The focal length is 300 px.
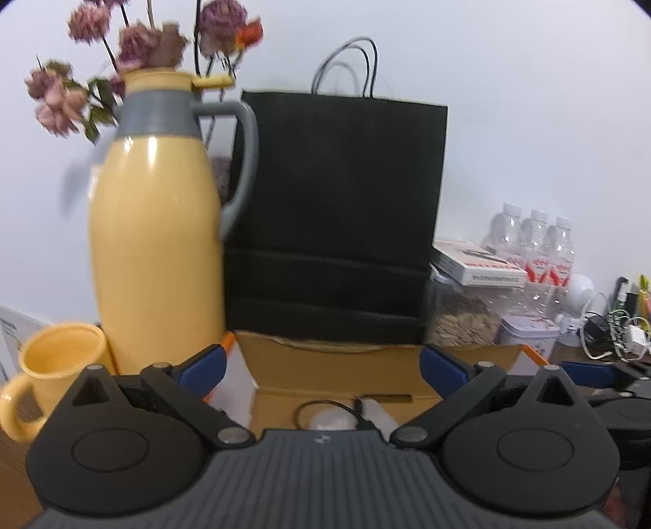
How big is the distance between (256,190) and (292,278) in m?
0.116

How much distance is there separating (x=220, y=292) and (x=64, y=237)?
0.518m

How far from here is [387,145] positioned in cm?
32.3

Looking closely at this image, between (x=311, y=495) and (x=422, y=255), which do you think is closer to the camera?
(x=311, y=495)

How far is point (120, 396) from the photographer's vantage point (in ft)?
0.217

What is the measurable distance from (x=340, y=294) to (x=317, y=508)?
0.337m

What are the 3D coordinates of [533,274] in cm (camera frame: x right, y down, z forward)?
(34.7, 0.4, 41.7)

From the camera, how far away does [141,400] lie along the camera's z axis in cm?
7.9

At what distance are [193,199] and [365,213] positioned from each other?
0.638 feet

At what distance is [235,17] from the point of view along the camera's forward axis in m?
0.218

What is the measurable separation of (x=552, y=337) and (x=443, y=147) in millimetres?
324

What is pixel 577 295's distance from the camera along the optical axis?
1.362 feet

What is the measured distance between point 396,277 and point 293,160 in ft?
0.613

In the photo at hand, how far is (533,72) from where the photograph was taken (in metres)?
0.362

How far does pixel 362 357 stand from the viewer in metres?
0.288

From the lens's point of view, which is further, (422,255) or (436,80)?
(436,80)

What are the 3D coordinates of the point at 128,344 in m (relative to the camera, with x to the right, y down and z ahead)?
(-0.176, 0.066, 0.229)

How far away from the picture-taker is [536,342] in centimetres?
35.7

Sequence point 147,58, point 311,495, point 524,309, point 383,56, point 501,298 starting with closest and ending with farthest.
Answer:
point 311,495 → point 147,58 → point 501,298 → point 383,56 → point 524,309

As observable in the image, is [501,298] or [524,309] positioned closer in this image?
[501,298]

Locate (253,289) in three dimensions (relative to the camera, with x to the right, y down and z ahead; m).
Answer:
(-0.089, 0.023, 0.379)

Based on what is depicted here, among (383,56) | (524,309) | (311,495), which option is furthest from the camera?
(524,309)

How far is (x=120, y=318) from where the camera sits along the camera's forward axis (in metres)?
0.223
